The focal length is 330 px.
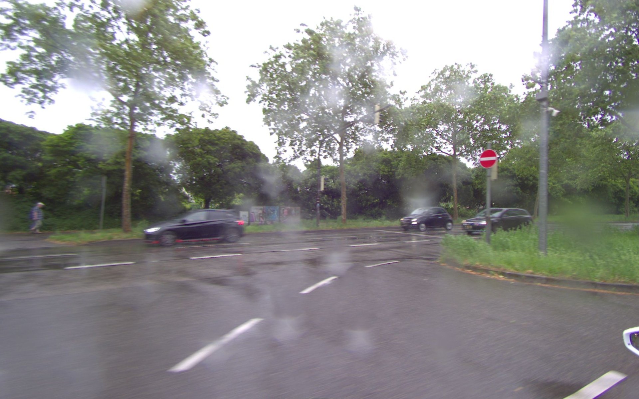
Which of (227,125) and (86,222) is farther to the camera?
(227,125)

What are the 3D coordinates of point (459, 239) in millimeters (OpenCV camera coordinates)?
(4008, 1056, 9566)

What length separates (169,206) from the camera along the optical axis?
22754 mm

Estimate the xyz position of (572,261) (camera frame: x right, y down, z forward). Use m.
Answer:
(5.60, 1.27, 7.31)

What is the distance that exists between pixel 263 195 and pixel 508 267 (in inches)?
842

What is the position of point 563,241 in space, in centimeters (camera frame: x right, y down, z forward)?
(653, 104, 886)

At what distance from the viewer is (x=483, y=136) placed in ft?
86.0

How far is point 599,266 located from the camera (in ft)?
22.3

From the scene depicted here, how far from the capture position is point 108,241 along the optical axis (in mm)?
14274

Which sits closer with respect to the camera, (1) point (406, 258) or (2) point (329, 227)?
(1) point (406, 258)

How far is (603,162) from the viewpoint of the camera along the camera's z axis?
34.8 m

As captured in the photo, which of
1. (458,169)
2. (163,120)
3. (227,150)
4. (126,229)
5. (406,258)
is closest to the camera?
(406,258)

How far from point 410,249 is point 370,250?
149 centimetres

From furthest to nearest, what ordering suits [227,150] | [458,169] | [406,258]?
[458,169]
[227,150]
[406,258]

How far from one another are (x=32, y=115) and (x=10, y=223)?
22.9 feet

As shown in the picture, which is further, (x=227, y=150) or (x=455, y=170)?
(x=455, y=170)

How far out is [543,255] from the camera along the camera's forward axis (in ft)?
24.8

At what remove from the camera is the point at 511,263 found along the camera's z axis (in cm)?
753

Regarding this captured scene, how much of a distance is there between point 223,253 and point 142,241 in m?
7.15

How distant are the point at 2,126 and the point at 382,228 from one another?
23257 millimetres

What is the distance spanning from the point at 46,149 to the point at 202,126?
341 inches

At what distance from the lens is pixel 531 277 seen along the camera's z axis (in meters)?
6.81

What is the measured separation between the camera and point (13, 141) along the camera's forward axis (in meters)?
18.7
